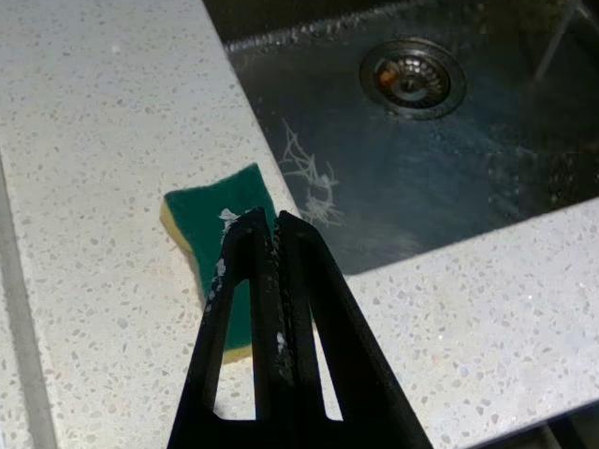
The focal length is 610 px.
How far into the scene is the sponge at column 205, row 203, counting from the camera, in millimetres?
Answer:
313
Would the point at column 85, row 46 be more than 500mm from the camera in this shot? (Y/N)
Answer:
N
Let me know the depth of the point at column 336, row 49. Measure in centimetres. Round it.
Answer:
71
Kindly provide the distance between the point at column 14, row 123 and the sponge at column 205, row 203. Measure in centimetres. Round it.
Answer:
14
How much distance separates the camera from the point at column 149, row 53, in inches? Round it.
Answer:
15
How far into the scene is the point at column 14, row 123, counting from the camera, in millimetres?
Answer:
349
